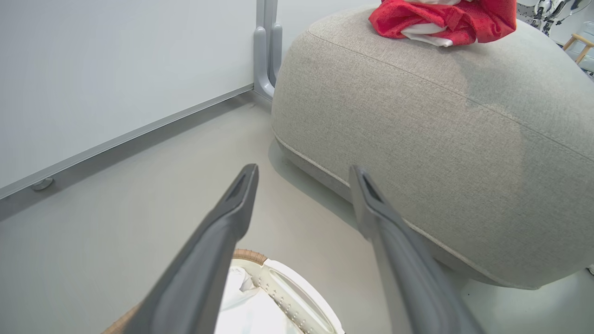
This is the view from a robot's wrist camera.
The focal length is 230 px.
**Question:** How far would I have to move to get from point [106, 48] to point [286, 174] in a straight line? (in centimetres)
**Answer:** 42.4cm

**Question:** camera to point [107, 38] distance pls
(in centimetres)
**Answer:** 36.4cm

**Question:** Measure the straight-line distance from point [107, 38] to point [442, 52]. (in centimetres)
**Answer:** 52.9cm

**Question:** Distance of point [286, 174] from the lens? (in centimetres)
**Answer:** 56.4cm

**Question:** In this image, is point [442, 52] over 20cm away from the camera? (Y/N)
**Answer:** Y

**Question:** What's the camera's distance to point [407, 186]? (in centimetres)
**Answer:** 34.5cm

